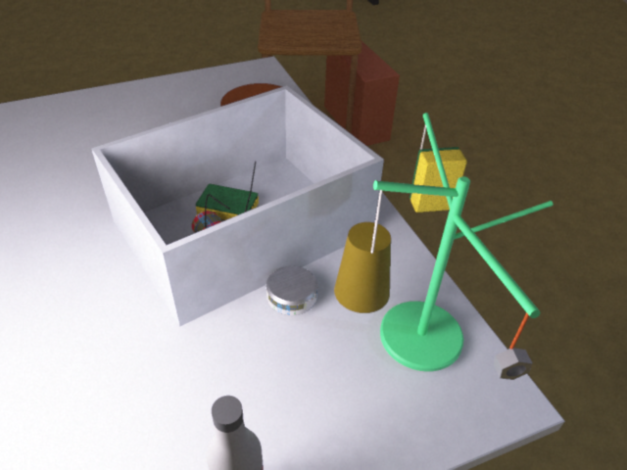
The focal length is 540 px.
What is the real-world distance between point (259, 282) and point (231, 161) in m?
0.311

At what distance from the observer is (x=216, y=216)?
3.210 ft

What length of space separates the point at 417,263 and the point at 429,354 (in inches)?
7.96

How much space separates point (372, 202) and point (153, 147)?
41.0 centimetres

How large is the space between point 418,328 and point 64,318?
56.8 cm

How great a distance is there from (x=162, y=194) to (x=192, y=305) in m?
0.299

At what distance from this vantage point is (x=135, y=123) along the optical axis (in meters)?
1.285

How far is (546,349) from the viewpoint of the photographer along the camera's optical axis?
1.762 m

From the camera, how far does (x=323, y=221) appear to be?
922 mm

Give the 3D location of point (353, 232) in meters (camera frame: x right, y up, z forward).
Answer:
(0.053, 0.003, 0.730)

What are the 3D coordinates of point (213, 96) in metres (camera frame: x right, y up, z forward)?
(-0.259, 0.356, 1.385)

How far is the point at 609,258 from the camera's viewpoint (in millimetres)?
2067

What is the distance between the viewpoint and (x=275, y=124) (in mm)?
1121

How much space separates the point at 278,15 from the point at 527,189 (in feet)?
4.467

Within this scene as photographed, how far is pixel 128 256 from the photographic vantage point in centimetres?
97.2

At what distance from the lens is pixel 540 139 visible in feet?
8.632

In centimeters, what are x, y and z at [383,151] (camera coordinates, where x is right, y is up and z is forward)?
(32.4, 38.9, 253.0)

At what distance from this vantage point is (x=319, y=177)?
110.3 centimetres
